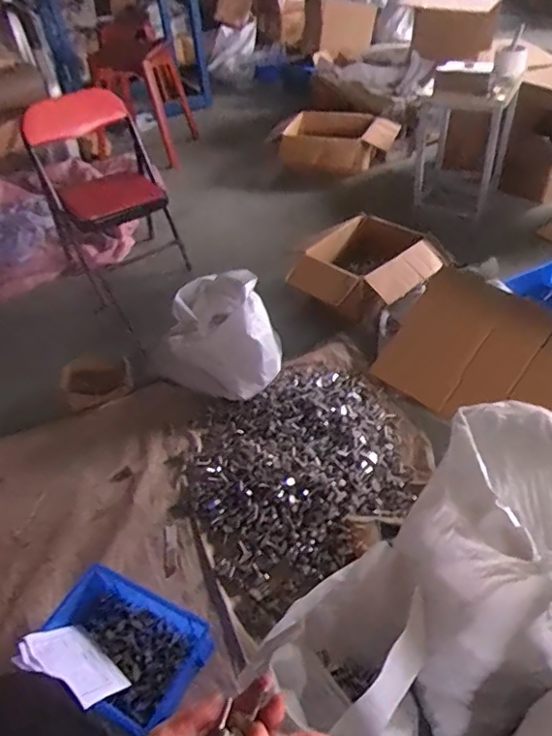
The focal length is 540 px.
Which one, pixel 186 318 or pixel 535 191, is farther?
pixel 535 191

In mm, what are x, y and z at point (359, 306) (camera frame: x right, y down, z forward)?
(234, -172, 1515)

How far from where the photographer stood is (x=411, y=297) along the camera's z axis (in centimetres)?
148.8

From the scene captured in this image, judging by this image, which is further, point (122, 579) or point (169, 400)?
point (169, 400)

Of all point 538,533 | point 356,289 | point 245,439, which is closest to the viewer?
point 538,533

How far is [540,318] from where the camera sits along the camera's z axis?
4.036 ft

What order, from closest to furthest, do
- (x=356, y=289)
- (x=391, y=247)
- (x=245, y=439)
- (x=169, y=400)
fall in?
(x=245, y=439)
(x=169, y=400)
(x=356, y=289)
(x=391, y=247)

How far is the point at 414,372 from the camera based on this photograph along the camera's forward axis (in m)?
1.284

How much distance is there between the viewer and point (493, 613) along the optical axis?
0.640 m

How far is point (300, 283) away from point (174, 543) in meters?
0.803

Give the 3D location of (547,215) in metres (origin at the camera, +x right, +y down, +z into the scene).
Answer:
(0.977, -0.549, 1.951)

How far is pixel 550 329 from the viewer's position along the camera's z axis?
121.5 cm

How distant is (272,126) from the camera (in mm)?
2472

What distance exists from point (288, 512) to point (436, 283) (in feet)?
2.338

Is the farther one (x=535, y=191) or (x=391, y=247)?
(x=535, y=191)

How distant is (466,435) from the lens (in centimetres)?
70.7

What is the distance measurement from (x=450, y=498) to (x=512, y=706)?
0.320m

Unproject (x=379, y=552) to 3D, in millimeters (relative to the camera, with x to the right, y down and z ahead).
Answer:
(155, 277, 815)

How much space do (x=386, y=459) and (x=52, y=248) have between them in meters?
1.477

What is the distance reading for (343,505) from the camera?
104.5cm

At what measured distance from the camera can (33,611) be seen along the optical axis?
0.987m

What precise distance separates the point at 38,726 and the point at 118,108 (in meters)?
1.737

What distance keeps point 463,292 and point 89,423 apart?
95.1 centimetres
